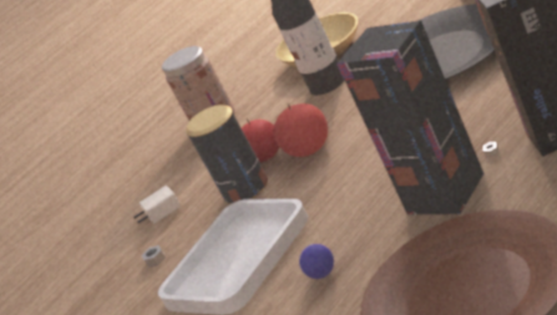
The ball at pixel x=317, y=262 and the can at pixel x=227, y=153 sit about 0.26 m from each other.
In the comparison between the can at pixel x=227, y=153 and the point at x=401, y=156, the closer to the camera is the point at x=401, y=156.
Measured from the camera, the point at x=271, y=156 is 1.52 m away.
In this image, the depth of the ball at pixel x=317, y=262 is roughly 1.22 m.
